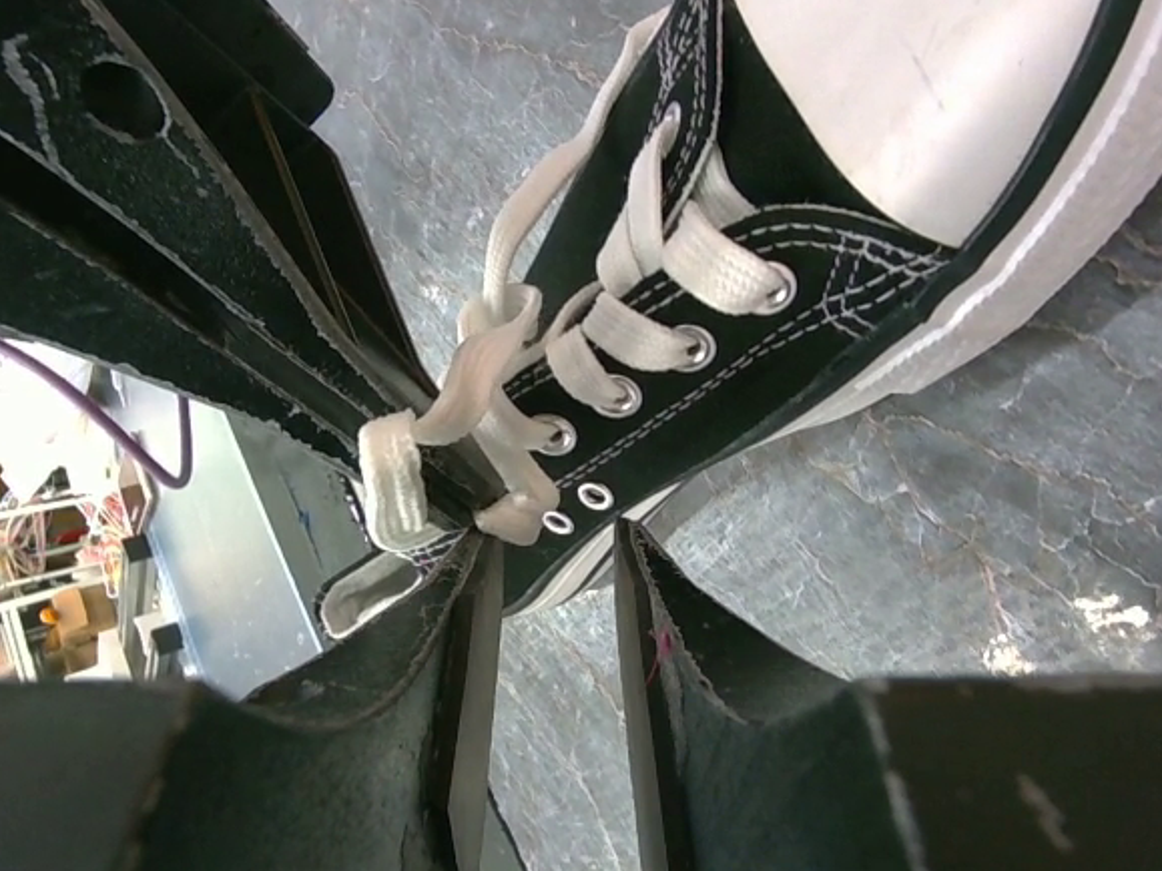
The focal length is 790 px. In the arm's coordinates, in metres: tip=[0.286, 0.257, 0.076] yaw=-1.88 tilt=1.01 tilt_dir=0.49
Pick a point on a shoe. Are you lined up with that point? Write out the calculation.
Shoe: pixel (841, 163)
Spot straight below the gripper: (765, 471)
Gap right in the picture ≈ 0.045 m
Gap up in the picture ≈ 0.066 m
Picture right, in the arm's axes = (cos(yaw), sin(yaw)) = (cos(-1.88), sin(-1.88)) = (-0.304, -0.953)
Picture up, in the arm's axes = (-sin(yaw), cos(yaw)) = (0.953, -0.304)
Move = gap right × picture right + gap up × picture up = 0.045 × (-0.304, -0.953) + 0.066 × (0.953, -0.304) = (0.049, -0.063) m
New position = tip + move = (0.286, 0.257) + (0.049, -0.063) = (0.335, 0.194) m
Length of the move = √(0.049² + (-0.063)²) = 0.080 m
Lined up (within 0.02 m)? 0.080 ≥ 0.02, so no
